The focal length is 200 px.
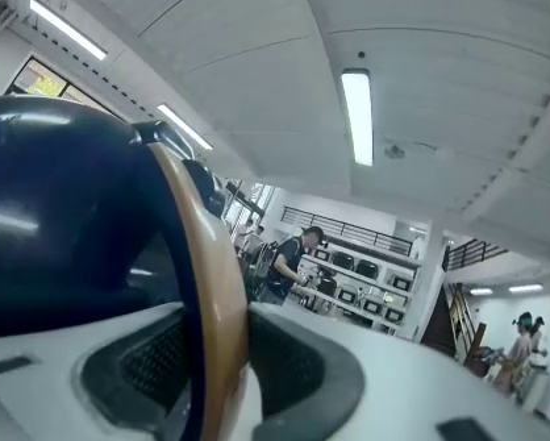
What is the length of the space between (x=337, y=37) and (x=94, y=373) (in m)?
1.891

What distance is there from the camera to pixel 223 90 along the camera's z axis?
2056 millimetres

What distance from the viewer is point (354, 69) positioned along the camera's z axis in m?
1.133

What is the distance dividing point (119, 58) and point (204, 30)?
1548 mm

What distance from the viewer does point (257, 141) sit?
2.987 m

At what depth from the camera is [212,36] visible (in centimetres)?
133.2

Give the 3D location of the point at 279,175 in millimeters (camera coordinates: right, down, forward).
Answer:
(107, -888, 3937)

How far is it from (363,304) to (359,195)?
174.5 centimetres

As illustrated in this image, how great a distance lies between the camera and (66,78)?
168.6cm

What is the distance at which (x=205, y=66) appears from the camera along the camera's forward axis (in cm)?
172.2

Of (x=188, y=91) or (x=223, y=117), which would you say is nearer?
(x=188, y=91)

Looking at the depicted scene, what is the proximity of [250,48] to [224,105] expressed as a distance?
105.5 cm

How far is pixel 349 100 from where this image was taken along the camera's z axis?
1.362 m

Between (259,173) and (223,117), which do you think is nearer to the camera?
(223,117)

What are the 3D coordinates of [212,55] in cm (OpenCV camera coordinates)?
(-55.2, -166.8, 156.3)

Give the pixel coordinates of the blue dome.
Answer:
(15, 228)

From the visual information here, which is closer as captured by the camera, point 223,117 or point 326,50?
point 326,50

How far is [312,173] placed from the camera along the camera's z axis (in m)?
3.360
